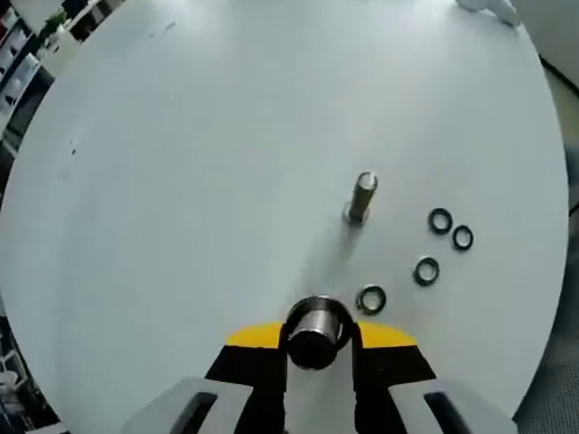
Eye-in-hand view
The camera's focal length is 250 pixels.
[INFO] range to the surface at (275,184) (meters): 0.17
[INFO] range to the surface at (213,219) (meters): 0.18
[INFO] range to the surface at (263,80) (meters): 0.20
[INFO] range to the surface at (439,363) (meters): 0.12
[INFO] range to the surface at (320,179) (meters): 0.17
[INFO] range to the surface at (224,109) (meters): 0.20
